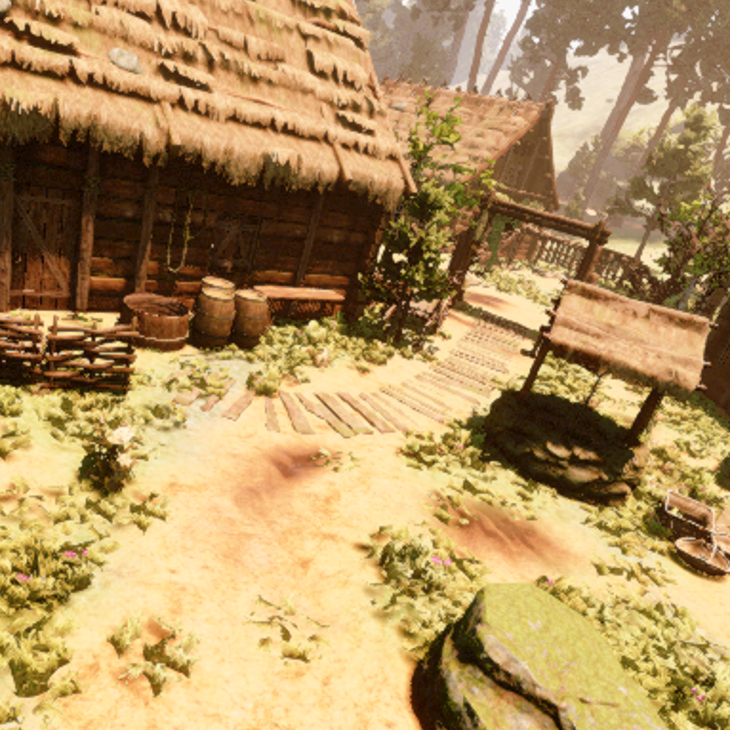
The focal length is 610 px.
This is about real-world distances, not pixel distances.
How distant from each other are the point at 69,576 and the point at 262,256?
9641mm

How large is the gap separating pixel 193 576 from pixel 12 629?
1.81 m

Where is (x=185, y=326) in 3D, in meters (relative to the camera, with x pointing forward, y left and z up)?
(11.00, 3.34, 0.67)

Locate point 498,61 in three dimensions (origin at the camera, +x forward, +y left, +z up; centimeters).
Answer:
(7905, -1486, 3510)

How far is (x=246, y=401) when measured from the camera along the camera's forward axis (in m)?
9.96

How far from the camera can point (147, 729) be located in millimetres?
4187

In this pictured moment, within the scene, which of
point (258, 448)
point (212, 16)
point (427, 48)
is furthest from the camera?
point (427, 48)

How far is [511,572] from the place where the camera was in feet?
24.8

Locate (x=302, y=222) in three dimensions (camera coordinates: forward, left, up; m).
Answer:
(14.07, 1.51, 3.15)

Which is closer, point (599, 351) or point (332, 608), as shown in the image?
point (332, 608)

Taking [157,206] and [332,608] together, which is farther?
[157,206]

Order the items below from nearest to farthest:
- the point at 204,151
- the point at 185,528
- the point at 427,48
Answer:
1. the point at 185,528
2. the point at 204,151
3. the point at 427,48

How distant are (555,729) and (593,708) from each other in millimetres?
432

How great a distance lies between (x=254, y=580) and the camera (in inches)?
239

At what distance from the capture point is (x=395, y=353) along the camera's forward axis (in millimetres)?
14525

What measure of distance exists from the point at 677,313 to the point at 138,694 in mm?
9107

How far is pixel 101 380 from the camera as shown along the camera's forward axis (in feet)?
27.5

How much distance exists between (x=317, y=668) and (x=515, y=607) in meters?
1.83

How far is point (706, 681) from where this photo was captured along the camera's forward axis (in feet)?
21.5

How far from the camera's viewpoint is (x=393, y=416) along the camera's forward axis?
1125 cm

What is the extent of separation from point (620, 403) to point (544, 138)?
922 inches

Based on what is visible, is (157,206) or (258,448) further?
(157,206)

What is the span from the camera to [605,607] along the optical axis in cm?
750
